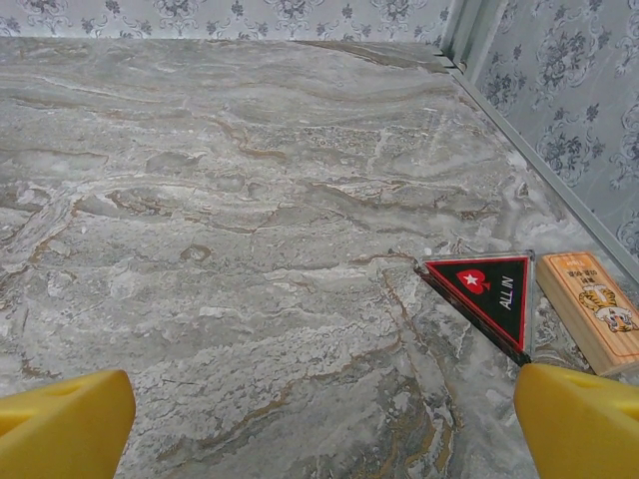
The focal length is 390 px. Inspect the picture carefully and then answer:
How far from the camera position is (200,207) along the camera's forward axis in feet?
0.727

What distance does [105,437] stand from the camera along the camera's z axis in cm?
8.3

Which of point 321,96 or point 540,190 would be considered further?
point 321,96

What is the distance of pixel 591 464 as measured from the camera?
0.228 ft

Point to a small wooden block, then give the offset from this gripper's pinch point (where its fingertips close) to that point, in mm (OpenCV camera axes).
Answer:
(591, 310), offset (126, -2, 88)

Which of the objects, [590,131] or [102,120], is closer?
[102,120]

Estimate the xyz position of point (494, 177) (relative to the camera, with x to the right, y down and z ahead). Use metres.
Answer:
(0.120, -0.043, 0.268)

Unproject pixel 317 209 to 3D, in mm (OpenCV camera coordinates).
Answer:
(-2, -18, 229)

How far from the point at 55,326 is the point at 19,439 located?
12.3 cm

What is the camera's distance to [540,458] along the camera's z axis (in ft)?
0.279

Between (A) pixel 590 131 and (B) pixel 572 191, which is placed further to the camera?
(B) pixel 572 191

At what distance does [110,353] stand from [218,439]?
0.059m

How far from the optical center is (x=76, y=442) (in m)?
0.074

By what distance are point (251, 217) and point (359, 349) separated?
0.315 ft

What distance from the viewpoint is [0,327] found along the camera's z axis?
0.536ft

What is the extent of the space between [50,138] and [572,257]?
0.319m

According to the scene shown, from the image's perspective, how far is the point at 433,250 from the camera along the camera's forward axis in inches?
8.53

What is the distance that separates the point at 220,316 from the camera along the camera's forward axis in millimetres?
177
